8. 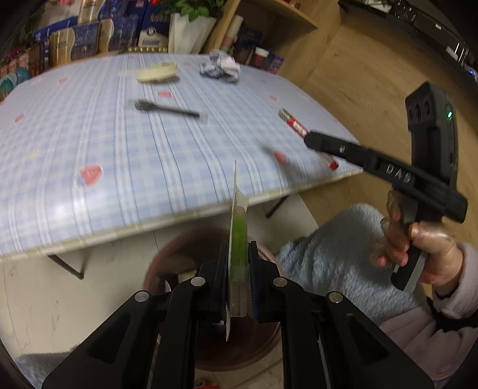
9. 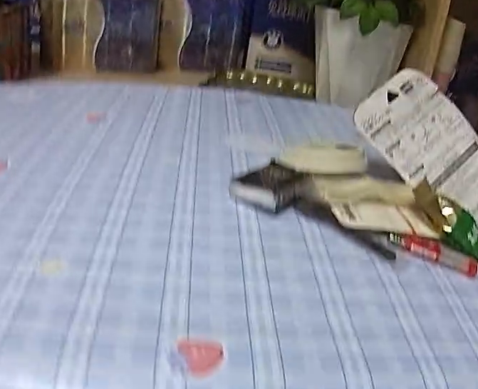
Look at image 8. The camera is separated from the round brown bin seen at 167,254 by 11.0 inches.
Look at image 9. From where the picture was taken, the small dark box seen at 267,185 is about 14.1 inches away.
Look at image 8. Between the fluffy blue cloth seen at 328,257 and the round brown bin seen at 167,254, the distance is 11.1 inches.
